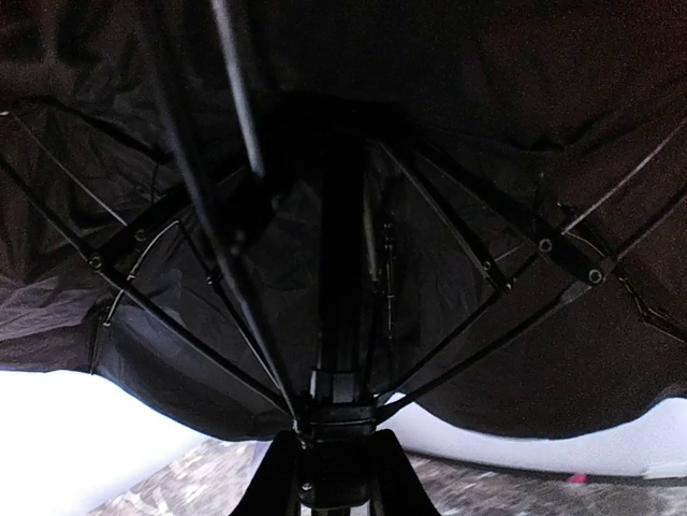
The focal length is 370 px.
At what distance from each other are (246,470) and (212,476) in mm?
68

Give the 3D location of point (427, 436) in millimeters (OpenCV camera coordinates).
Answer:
(151, 286, 531)

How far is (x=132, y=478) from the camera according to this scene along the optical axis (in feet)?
1.915

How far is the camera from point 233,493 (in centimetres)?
51.0

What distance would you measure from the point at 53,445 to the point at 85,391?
129 mm

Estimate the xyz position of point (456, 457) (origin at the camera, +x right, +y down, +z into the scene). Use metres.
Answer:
(0.194, 0.312, 0.500)

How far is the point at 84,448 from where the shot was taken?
52.4 centimetres

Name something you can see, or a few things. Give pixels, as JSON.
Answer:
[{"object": "black hub", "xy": [342, 403]}]

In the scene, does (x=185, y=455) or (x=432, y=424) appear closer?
(x=432, y=424)

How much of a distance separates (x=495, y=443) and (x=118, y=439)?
26.87 inches

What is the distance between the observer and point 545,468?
41.2 cm

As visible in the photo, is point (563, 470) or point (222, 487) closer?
point (563, 470)

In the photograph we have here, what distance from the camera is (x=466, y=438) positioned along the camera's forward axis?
487 millimetres

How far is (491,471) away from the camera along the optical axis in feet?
1.456

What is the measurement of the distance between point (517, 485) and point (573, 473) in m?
0.085

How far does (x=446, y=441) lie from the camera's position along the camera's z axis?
1.671 ft

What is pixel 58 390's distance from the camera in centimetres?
51.1
